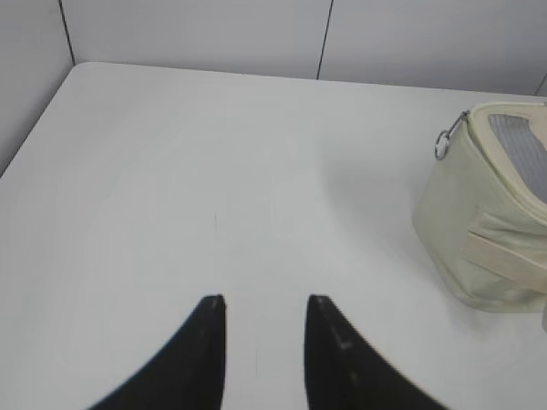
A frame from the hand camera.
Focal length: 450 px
the bag at 483,229 approach depth from fingertips = 203 millimetres
the bag at 483,229 side relative to gripper (left/right) = right
